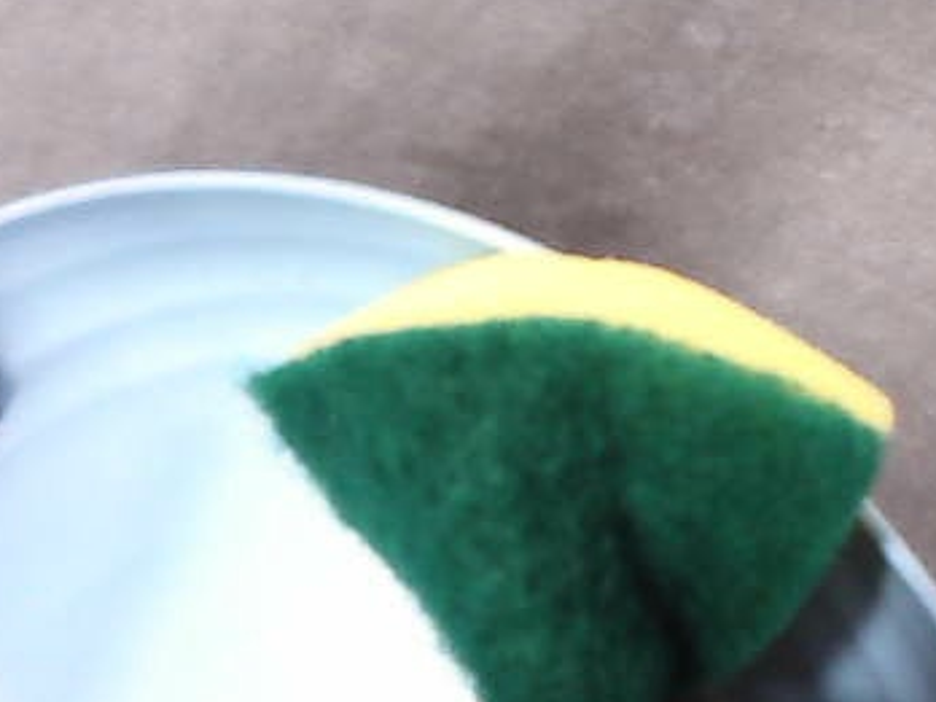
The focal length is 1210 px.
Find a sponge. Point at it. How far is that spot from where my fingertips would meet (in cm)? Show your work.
Where the fingertips would meet: pixel (604, 687), depth ≈ 13.4 cm
Sponge: pixel (611, 472), depth ≈ 10.8 cm
Forward = object depth - fingertip depth = 10.8 - 13.4 = -2.6 cm
Right of the fingertips ≈ 0.1 cm
Down from the fingertips ≈ -2.4 cm
Total distance = √(forward² + right² + down²) = √((-2.6)² + 0.1² + (-2.4)²) = 3.5 cm
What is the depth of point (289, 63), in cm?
39.5
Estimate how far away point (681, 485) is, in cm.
11.1
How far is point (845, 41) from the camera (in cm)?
36.3
